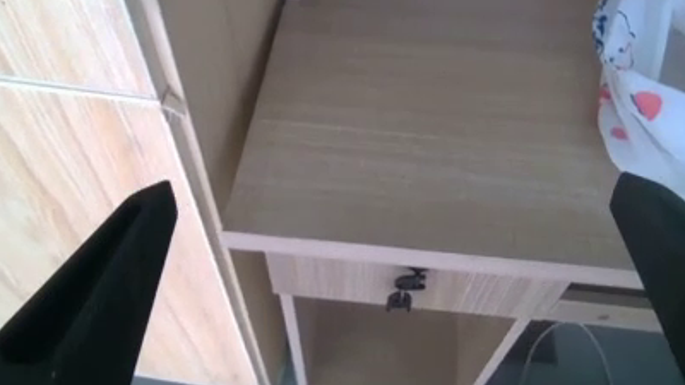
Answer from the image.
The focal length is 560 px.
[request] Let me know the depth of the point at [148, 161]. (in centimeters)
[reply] About 46.9 cm
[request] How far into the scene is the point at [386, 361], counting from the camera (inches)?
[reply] About 39.5 in
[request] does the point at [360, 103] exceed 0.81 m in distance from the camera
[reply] No
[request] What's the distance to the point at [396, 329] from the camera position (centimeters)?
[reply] About 103.8 cm
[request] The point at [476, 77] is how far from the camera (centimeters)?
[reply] About 59.0 cm
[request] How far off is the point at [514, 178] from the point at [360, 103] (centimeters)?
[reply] About 16.4 cm
